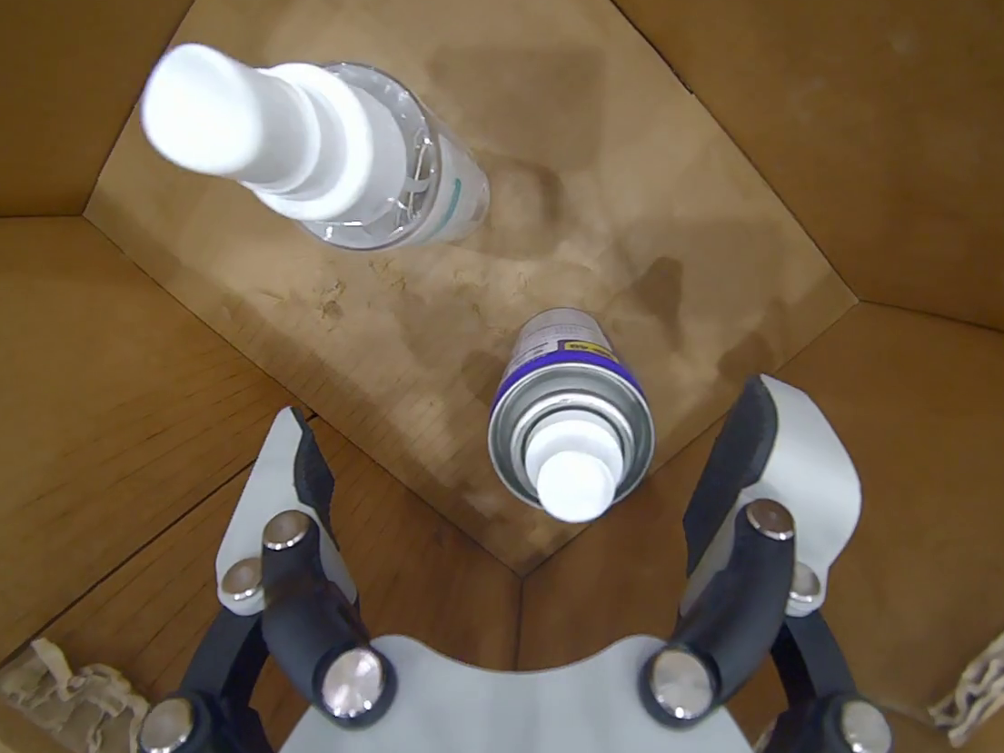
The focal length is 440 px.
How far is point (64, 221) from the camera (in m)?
0.19
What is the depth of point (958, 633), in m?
0.09
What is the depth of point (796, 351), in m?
0.20
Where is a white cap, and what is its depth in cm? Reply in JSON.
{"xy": [573, 459], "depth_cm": 10.7}
